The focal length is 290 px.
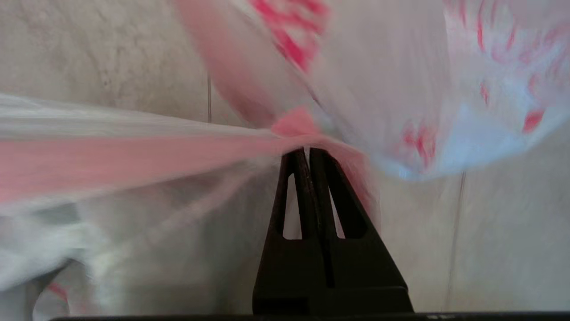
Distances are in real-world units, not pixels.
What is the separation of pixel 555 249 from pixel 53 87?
0.603 m

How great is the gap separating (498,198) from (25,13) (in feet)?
1.853

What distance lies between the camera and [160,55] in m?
0.318

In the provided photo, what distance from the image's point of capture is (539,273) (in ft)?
1.073

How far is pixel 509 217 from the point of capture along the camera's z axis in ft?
1.026

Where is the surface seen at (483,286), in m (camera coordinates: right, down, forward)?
(0.237, 0.149, 0.338)

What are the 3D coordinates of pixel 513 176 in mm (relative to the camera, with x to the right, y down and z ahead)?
(242, 16, 300)

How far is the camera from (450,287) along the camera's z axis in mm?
343

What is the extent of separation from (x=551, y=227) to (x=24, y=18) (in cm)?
63.2

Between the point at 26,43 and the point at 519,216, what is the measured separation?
1.930 feet

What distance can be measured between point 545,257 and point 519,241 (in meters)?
0.036

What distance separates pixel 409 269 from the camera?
344 millimetres

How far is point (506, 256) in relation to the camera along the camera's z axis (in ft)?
1.069

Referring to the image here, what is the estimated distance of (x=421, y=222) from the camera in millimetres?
326

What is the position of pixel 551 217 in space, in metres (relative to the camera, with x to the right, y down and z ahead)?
(0.290, 0.060, 0.307)

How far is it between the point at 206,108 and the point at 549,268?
0.433 meters

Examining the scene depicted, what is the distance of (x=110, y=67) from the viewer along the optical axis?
32.3cm

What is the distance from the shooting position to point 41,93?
0.332 m
